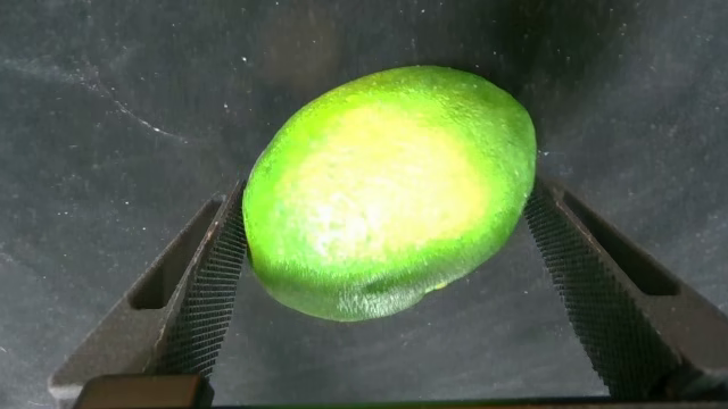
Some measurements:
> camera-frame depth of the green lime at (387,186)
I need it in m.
Around 0.071 meters.
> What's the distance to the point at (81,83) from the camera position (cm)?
Approximately 11.0 centimeters.
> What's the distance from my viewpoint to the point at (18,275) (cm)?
The camera is 15.3 centimeters from the point at (18,275).
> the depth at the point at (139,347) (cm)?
Approximately 6.7 centimeters.
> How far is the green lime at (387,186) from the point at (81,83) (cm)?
Close to 10.3 centimeters.
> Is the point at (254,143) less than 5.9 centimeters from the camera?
No
